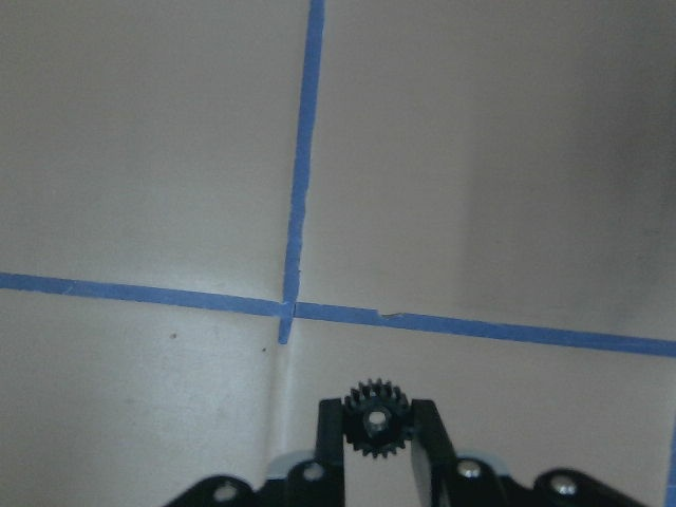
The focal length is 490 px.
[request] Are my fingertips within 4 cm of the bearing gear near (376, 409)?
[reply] yes
